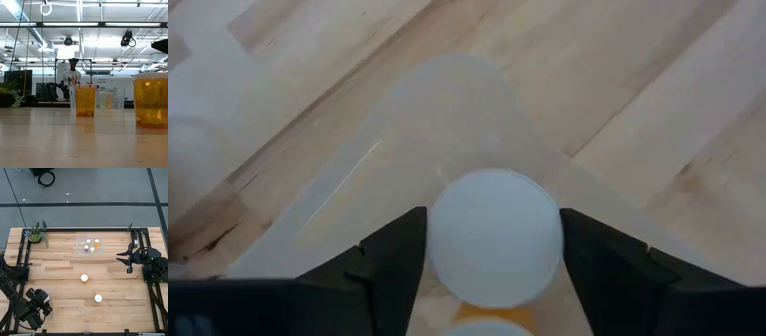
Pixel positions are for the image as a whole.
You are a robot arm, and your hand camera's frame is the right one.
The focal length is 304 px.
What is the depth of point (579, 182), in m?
0.18
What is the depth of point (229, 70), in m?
0.21
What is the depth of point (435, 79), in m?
0.20
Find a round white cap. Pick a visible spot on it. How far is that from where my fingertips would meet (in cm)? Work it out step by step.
Where the fingertips would meet: at (497, 223), depth: about 11.0 cm
Round white cap: at (493, 237), depth: about 9.3 cm
Ahead = object depth - fingertip depth = 9.3 - 11.0 = -1.7 cm
Right of the fingertips: about -0.3 cm
Down from the fingertips: about 0.1 cm
Straight-line distance = sqrt(ahead^2 + right^2 + down^2) = sqrt((-1.7)^2 + (-0.3)^2 + 0.1^2) = 1.7 cm
